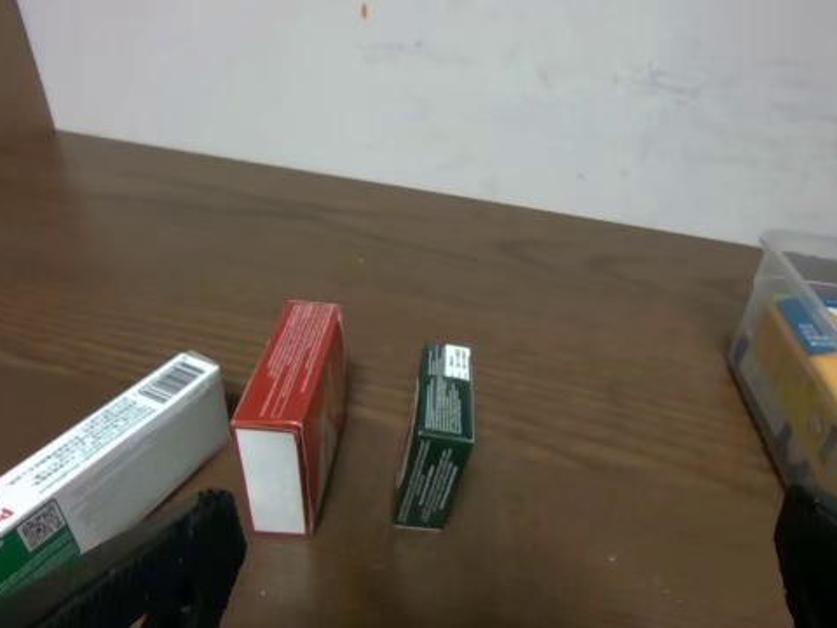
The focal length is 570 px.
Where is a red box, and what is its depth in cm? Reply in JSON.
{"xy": [288, 421], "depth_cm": 22.2}
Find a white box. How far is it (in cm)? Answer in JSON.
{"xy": [86, 487], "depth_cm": 21.9}
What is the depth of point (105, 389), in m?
0.318
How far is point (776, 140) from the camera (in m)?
0.536
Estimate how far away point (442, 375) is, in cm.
26.5
